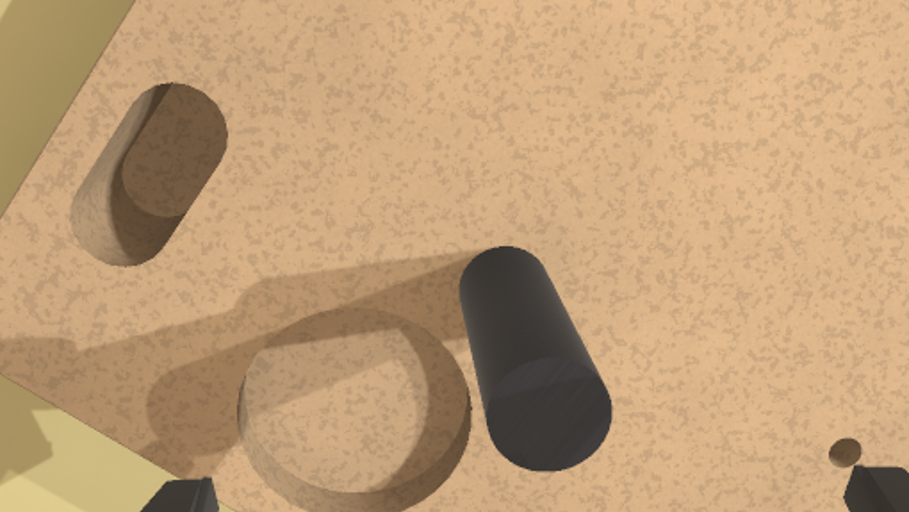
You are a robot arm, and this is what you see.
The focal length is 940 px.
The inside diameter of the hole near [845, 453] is 0.008 meters.
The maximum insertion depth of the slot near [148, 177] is 0.040 meters.
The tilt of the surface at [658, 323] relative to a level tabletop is 0 degrees.
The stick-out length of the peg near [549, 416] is 0.058 meters.
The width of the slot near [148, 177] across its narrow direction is 0.021 meters.
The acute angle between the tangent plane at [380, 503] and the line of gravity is 0 degrees.
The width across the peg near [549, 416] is 0.020 meters.
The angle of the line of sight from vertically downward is 18 degrees.
